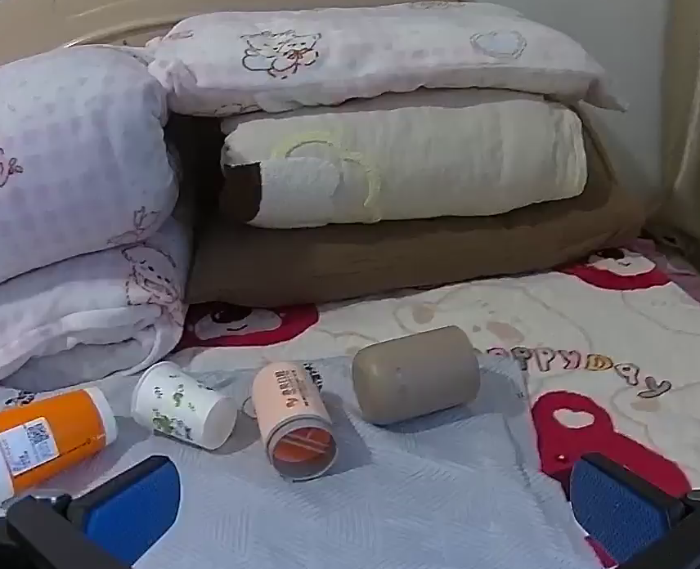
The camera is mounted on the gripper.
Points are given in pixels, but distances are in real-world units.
distance between the point at (298,51) and the point at (232,422):
45.0 cm
the point at (298,51) observed depth:
71.1 cm
depth reading for the point at (419,12):
83.5 cm
